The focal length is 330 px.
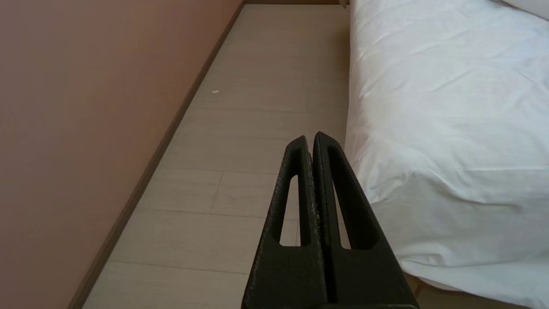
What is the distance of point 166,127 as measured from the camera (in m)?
1.37

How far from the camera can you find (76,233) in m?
0.88

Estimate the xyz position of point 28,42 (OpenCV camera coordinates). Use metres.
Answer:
(-0.531, -0.242, 0.730)

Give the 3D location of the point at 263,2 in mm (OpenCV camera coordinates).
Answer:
(-86, -1186, 2627)

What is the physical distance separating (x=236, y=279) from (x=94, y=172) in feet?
1.65

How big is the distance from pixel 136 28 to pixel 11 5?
0.47 meters

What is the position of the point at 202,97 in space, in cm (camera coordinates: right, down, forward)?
(-35.6, -27.9, 165.8)

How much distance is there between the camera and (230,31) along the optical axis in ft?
7.37

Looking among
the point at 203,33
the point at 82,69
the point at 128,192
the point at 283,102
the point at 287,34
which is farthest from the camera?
the point at 287,34

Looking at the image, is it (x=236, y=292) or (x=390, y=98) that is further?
(x=236, y=292)

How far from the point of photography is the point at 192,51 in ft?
5.33

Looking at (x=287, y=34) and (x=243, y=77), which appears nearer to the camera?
(x=243, y=77)

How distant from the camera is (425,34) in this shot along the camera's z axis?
28.68 inches

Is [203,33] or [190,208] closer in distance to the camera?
[190,208]

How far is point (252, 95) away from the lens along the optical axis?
1.66 metres

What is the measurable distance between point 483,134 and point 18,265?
0.93 metres

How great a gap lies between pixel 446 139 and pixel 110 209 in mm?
948

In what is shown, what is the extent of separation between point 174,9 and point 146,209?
2.744ft

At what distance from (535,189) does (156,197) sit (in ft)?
3.50

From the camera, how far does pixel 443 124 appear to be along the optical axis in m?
0.51

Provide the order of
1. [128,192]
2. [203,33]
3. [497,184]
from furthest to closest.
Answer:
[203,33], [128,192], [497,184]

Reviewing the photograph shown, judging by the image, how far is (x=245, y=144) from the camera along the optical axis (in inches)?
54.51

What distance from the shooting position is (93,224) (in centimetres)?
94.7
